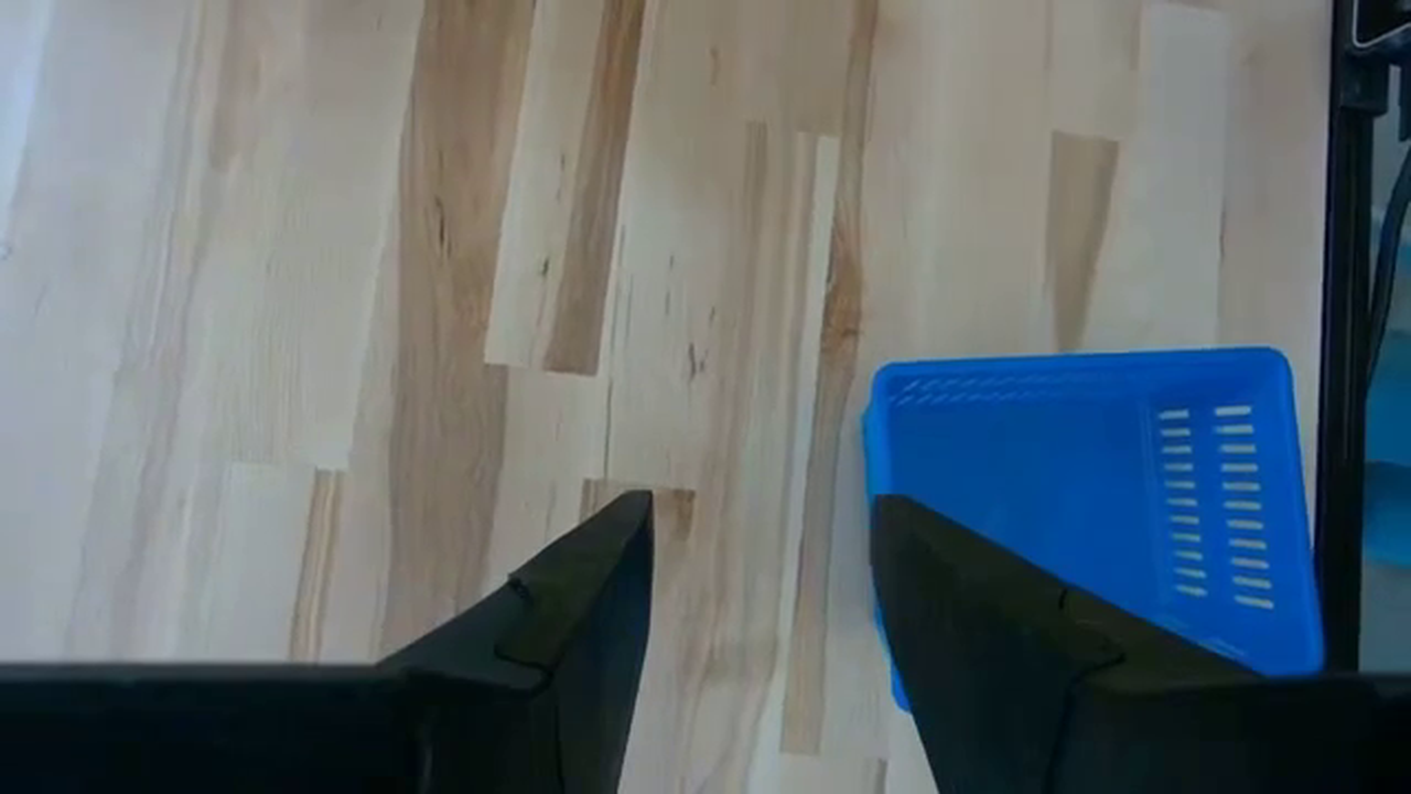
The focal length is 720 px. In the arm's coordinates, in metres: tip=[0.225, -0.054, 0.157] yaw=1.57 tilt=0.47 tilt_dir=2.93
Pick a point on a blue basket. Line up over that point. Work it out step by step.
Blue basket: at (1110, 459)
Where the gripper would land: (692, 499)
Offset right in the image ≈ 0.175 m
Offset up in the image ≈ 0.015 m
Image right, in the arm's axes = (cos(yaw), sin(yaw)) = (cos(1.57), sin(1.57)) = (0.001, 1.000)
Image up, in the arm's axes = (-sin(yaw), cos(yaw)) = (-1.000, 0.001)
Move = offset right × image right + offset up × image up = 0.175 × (0.001, 1.000) + 0.015 × (-1.000, 0.001) = (-0.015, 0.175) m
Goal = tip + move = (0.225, -0.054) + (-0.015, 0.175) = (0.210, 0.121) m
Distance to move = √((-0.015)² + 0.175²) = 0.176 m
Already lined up (within 0.02 m)? 0.176 ≥ 0.02, so no
